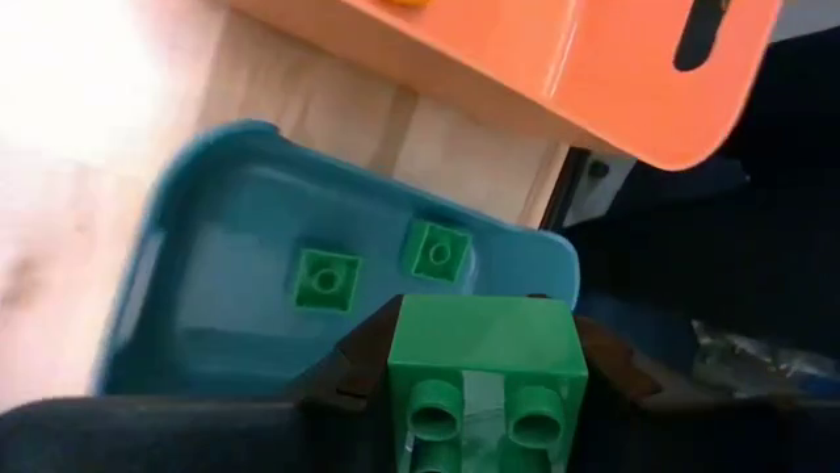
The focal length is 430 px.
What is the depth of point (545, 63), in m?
0.285
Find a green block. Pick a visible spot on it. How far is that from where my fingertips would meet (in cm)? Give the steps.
Where the fingertips would meet: pixel (463, 315), depth ~ 11.0 cm
Green block: pixel (328, 271), depth ~ 23.9 cm
Ahead = object depth - fingertip depth = 23.9 - 11.0 = 12.9 cm
Right of the fingertips ~ -6.4 cm
Down from the fingertips ~ -0.2 cm
Total distance = sqrt(ahead**2 + right**2 + down**2) = sqrt(12.9**2 + (-6.4)**2 + (-0.2)**2) = 14.4 cm
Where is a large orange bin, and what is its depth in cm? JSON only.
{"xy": [555, 67], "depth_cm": 28.4}
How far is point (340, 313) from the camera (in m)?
0.250
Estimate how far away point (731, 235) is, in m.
0.554
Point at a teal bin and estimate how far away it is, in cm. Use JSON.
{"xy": [286, 238], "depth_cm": 23.9}
